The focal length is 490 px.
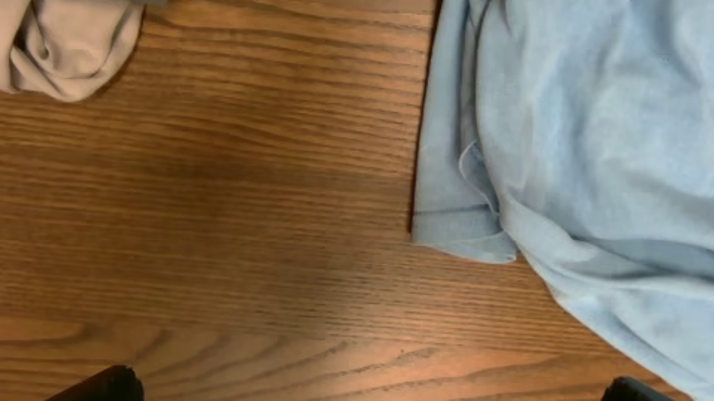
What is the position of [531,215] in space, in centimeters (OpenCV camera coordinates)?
(8.6, 0.7, 23.5)

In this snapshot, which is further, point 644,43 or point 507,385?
point 507,385

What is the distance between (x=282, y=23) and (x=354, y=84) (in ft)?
0.131

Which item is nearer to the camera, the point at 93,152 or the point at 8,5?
the point at 8,5

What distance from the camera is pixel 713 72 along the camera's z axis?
0.220 m

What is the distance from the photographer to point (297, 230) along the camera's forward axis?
0.782 ft

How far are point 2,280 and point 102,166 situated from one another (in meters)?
0.082

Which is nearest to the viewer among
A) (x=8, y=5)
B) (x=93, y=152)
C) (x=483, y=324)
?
(x=8, y=5)

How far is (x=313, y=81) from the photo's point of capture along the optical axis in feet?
0.726

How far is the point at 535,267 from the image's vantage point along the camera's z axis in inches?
9.52

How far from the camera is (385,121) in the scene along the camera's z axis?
0.226 metres

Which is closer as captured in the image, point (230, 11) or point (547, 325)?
point (230, 11)

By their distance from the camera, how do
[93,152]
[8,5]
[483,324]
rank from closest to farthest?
[8,5]
[93,152]
[483,324]

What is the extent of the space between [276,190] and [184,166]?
0.145 ft

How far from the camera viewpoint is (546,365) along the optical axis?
0.258 meters

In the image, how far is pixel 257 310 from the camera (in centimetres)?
24.9

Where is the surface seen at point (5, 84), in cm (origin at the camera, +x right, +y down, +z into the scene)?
(-13.3, -4.4, 18.9)

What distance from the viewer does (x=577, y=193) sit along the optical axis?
0.767 ft

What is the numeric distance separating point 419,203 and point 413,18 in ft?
0.274

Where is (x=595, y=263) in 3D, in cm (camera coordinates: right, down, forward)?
(12.2, 3.2, 24.1)

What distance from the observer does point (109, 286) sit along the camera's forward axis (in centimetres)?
24.5

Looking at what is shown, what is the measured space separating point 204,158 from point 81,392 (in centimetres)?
16.1
